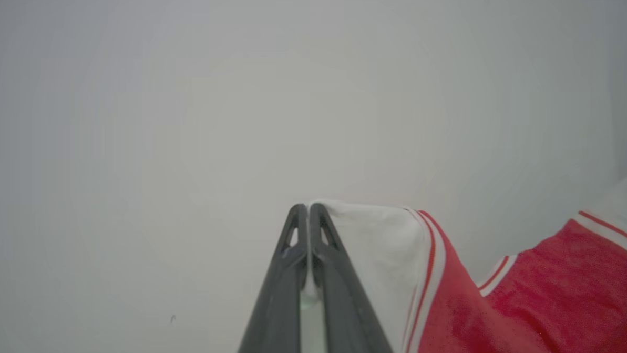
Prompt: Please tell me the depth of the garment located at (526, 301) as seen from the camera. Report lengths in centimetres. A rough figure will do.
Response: 25 centimetres

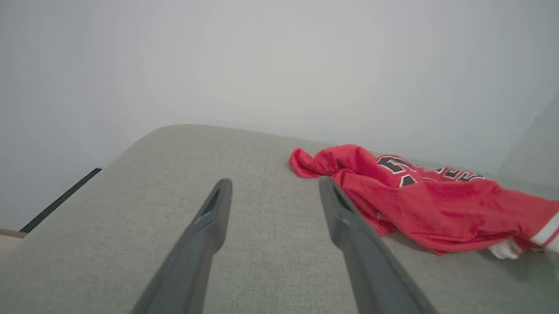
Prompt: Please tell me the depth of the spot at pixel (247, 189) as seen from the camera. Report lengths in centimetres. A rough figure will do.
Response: 31 centimetres

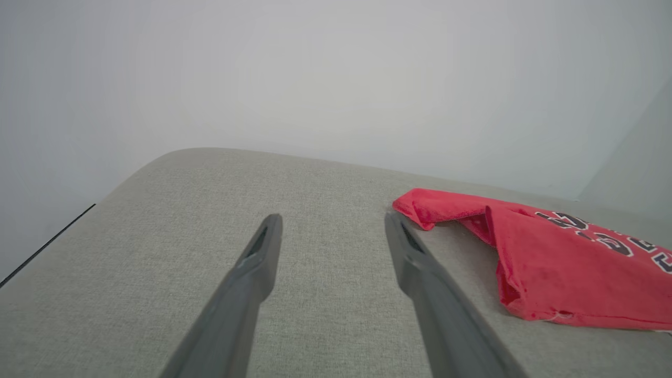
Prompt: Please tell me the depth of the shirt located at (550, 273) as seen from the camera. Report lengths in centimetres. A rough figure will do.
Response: 24 centimetres

